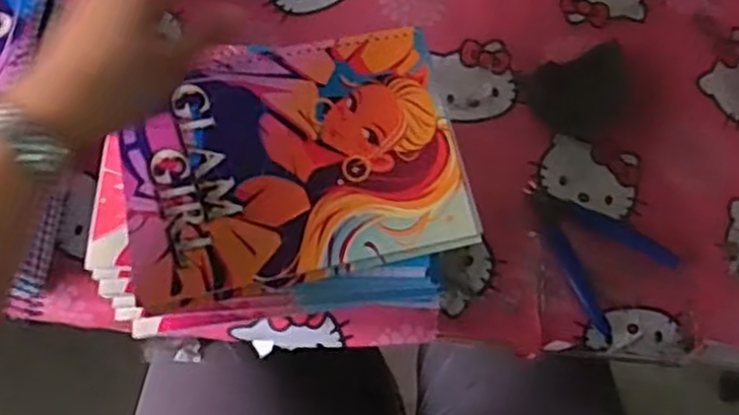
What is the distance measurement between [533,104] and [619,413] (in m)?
0.254

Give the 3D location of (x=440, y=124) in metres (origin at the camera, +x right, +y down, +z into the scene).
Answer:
(0.044, -0.052, 0.455)

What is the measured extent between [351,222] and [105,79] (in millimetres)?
156

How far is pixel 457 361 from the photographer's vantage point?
1.953ft

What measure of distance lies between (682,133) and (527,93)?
133 millimetres

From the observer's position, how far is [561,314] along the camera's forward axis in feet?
1.787

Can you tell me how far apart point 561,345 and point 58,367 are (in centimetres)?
89.2

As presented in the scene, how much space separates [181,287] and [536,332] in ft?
0.852

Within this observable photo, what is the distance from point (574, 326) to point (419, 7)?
292 millimetres

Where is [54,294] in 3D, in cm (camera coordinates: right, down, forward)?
(-22.4, 6.2, 54.8)

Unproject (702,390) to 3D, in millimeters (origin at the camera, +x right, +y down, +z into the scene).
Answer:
(558, 306, 1218)

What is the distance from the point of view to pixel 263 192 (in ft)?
1.453

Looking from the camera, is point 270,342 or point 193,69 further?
point 270,342

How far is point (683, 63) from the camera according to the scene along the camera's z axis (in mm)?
602

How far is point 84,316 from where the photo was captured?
0.555 m

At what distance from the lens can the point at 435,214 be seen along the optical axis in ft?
1.445

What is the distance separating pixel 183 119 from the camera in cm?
45.6

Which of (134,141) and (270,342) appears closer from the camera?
(134,141)

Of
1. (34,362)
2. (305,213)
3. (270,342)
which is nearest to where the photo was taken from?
(305,213)

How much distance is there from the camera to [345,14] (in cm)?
61.8

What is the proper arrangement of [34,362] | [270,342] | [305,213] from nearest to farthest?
[305,213], [270,342], [34,362]

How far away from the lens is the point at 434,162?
449 mm
